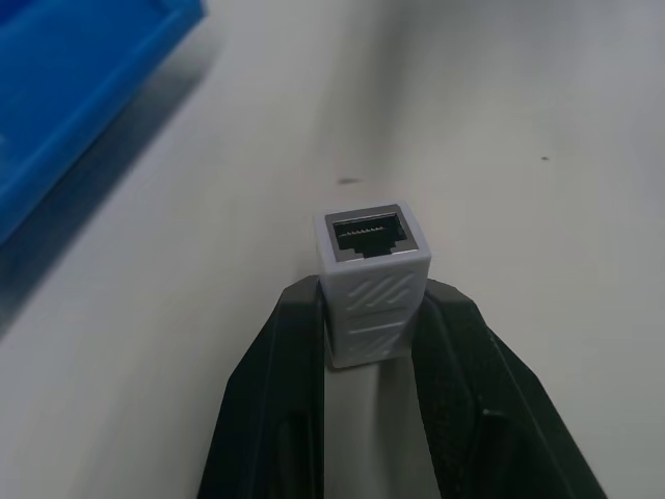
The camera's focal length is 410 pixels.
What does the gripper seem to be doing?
It seems to be gripping a small white network connector over a pale surface.
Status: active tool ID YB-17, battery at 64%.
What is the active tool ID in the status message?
The active tool ID is YB-17.
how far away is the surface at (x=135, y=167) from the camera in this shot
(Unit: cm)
14.1 centimetres.
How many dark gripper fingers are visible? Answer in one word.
Two
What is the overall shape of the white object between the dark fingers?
A small rectangular block
